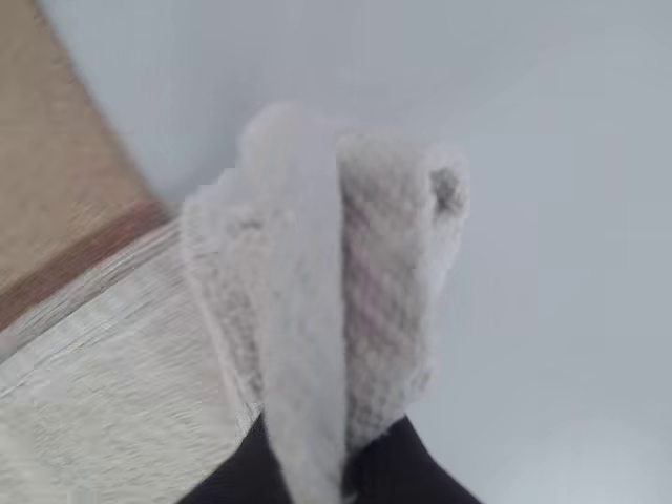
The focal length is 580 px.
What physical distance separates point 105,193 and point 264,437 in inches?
4.33

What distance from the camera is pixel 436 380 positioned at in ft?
0.536

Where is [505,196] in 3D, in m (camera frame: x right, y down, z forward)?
(0.044, -0.019, 0.152)

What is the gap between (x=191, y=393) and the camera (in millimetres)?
164

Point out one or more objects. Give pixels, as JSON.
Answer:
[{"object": "towel", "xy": [389, 232]}]

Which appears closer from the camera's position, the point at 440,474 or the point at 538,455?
the point at 440,474

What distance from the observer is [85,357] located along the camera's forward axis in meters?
0.163

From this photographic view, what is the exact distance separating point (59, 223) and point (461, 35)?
128 millimetres

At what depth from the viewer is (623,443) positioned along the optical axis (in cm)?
16.8

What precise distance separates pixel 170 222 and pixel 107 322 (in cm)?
3.8

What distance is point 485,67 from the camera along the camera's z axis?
0.145 metres

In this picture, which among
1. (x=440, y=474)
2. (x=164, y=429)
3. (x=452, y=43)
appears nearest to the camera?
(x=440, y=474)

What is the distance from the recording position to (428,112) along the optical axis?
148 millimetres

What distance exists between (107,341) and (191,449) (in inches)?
1.69

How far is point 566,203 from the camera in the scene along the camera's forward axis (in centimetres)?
15.2

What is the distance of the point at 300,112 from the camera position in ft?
0.488

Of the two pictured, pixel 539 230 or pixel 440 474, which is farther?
pixel 539 230

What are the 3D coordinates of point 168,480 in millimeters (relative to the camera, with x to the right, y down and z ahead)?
(-58, 71, 172)
